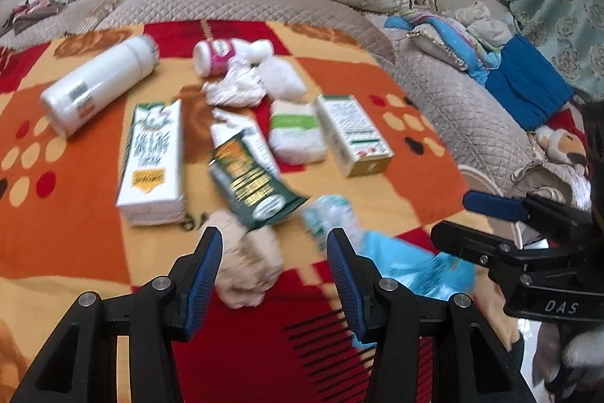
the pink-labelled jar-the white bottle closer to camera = The white bottle.
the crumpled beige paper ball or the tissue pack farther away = The tissue pack.
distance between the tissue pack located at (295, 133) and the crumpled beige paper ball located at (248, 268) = 14.9 centimetres.
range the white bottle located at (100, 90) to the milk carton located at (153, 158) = 13.8 centimetres.
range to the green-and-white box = 25.9 centimetres.
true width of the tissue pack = 5.4 centimetres.
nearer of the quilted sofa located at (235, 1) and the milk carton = The milk carton.
